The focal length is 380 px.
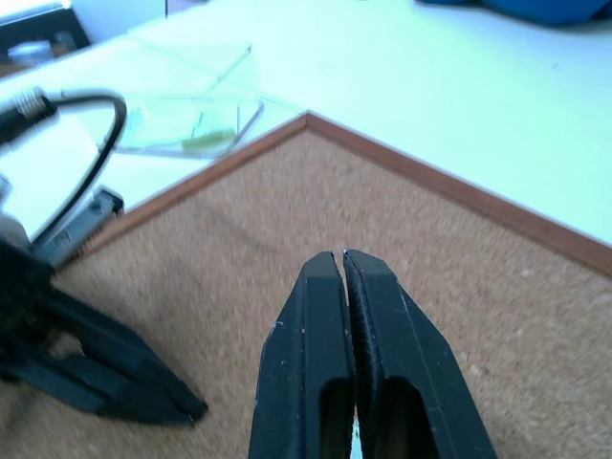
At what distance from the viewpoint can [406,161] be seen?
0.245 m

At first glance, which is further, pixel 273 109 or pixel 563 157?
pixel 273 109

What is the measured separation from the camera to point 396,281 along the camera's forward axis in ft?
0.258

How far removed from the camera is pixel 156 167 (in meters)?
0.327

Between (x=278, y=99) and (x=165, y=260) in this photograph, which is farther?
(x=278, y=99)

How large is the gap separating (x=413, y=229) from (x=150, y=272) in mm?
149

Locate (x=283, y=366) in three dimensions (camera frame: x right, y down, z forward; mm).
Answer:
(-3, 23, 63)

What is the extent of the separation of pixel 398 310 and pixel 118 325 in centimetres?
12.6

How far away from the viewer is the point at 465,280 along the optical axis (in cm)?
17.8

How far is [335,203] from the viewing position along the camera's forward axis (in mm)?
231

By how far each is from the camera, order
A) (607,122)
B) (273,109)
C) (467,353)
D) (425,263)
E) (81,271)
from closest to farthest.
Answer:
(467,353), (425,263), (81,271), (607,122), (273,109)

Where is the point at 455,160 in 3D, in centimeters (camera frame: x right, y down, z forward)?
(11.0, -4.9, 26.6)

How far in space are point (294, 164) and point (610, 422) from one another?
0.209m

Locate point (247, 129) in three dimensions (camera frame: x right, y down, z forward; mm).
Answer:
(-48, -89, 333)

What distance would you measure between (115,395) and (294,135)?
0.719 ft

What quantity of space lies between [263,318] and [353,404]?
12.2 cm

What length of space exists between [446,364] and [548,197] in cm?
21.2

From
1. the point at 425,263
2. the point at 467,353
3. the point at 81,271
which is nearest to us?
the point at 467,353

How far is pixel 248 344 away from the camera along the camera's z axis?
0.563ft

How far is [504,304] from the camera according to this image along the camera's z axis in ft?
0.546

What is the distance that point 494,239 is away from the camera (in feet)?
0.633

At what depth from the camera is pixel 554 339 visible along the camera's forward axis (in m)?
0.152

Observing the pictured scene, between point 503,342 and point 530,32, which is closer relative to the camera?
point 503,342
